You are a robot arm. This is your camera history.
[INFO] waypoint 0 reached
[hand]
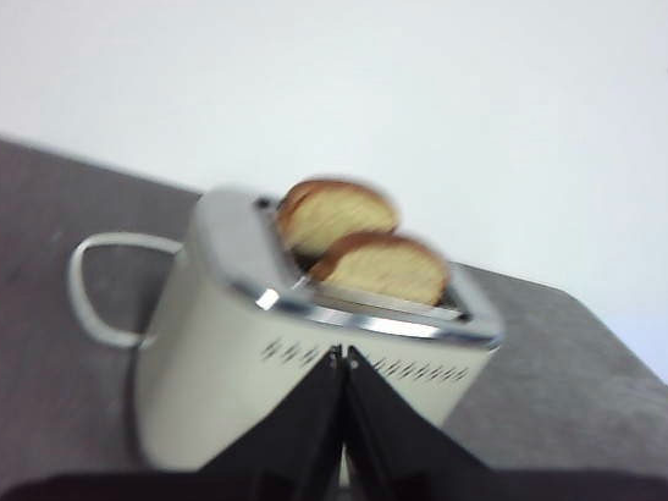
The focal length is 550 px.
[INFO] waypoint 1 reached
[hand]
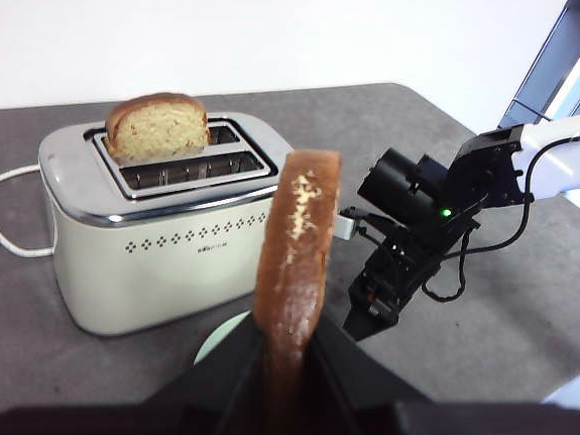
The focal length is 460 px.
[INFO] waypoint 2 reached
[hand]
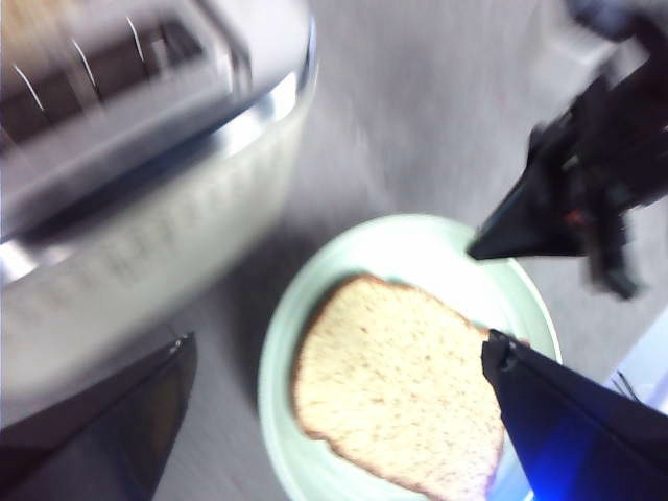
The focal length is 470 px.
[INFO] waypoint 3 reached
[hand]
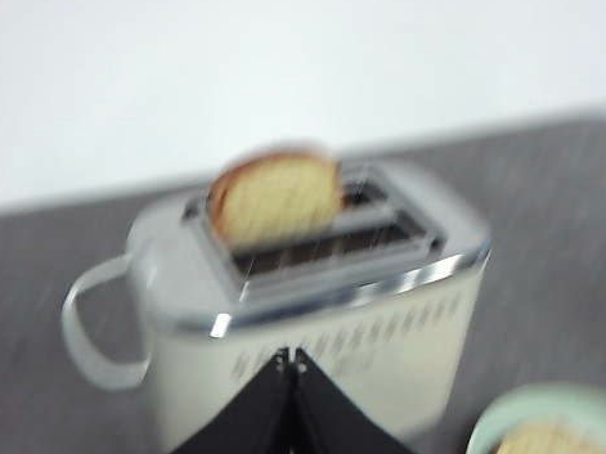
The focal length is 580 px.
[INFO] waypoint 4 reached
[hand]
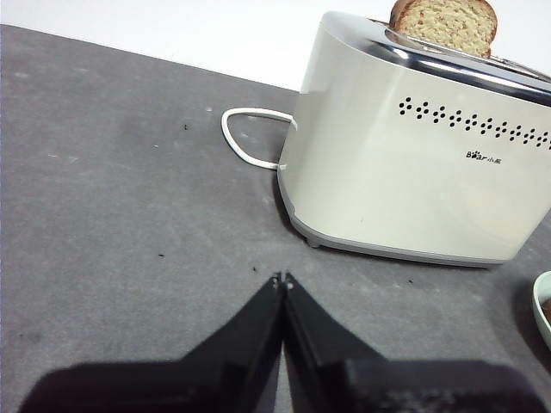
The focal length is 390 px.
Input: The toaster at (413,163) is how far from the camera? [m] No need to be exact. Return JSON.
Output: {"answer_m": 0.30}
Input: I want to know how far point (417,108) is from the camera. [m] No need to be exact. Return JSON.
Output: {"answer_m": 0.28}
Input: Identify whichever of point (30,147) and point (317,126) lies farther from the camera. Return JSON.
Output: {"answer": "point (30,147)"}
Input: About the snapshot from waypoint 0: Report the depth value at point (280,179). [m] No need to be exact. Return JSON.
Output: {"answer_m": 0.87}
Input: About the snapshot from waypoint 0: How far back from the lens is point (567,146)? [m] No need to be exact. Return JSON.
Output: {"answer_m": 1.01}
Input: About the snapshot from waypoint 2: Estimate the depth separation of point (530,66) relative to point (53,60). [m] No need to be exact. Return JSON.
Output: {"answer_m": 0.31}
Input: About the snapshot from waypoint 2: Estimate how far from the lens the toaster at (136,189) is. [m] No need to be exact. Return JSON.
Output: {"answer_m": 0.20}
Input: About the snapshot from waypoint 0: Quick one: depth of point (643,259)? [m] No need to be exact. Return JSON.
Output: {"answer_m": 1.25}
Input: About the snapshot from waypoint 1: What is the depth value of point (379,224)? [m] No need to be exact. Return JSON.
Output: {"answer_m": 0.48}
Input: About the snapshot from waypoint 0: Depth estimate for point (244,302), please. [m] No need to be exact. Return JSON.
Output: {"answer_m": 0.34}
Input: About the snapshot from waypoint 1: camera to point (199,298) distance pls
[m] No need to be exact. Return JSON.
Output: {"answer_m": 0.50}
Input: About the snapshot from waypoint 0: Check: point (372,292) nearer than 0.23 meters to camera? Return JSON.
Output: {"answer": false}
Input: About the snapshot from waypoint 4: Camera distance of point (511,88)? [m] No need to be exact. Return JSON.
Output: {"answer_m": 0.28}
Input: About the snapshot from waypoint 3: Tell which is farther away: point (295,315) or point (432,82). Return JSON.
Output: {"answer": "point (432,82)"}
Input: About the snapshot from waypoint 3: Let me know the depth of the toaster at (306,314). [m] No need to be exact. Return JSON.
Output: {"answer_m": 0.36}
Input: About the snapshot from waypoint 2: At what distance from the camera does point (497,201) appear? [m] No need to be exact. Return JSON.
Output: {"answer_m": 0.46}
